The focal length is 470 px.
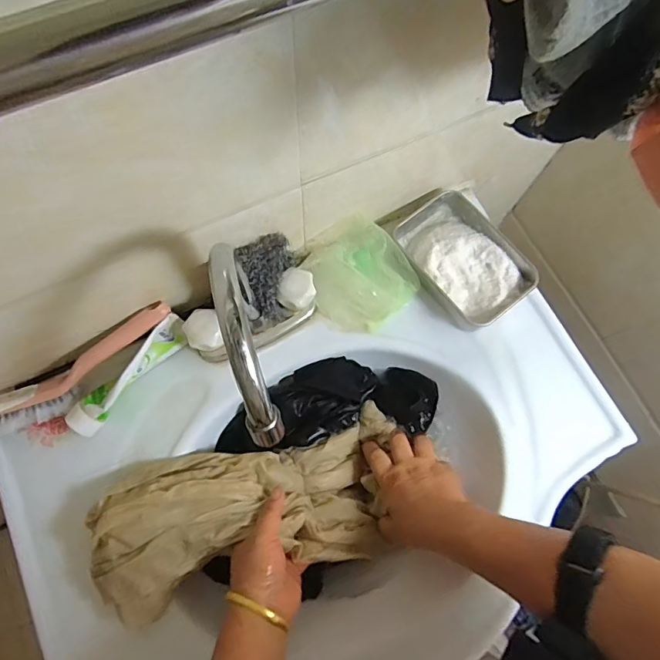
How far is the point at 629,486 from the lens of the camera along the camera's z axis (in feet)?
2.548

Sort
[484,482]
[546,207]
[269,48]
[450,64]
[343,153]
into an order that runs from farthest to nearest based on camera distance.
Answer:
[546,207], [484,482], [343,153], [450,64], [269,48]

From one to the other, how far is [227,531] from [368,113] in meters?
0.379

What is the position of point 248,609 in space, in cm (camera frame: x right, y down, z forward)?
(-6.7, 22.9, 38.8)

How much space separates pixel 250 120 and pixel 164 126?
0.058 m

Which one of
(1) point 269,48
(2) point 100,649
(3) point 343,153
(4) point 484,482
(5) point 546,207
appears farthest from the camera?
(5) point 546,207

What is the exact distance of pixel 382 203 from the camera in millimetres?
525

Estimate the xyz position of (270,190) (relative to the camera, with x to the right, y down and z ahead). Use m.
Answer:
(-0.050, -0.118, 0.398)

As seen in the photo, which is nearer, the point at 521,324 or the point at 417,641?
the point at 417,641

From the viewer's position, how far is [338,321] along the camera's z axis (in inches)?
20.85

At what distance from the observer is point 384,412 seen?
1.844 feet

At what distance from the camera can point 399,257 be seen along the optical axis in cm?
53.8

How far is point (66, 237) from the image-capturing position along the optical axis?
0.346 metres

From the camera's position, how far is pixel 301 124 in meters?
0.341

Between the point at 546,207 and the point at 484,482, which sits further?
the point at 546,207

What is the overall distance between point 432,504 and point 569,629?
0.145 metres

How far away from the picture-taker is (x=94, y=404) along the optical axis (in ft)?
1.522

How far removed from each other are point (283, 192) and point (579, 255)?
466 millimetres

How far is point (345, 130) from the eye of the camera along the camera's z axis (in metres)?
0.374

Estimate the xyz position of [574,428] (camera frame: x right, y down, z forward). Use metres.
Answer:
(0.260, 0.105, 0.504)

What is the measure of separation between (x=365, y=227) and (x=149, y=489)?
1.150 feet

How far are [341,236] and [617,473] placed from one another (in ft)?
2.091

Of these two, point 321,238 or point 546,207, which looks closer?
point 321,238
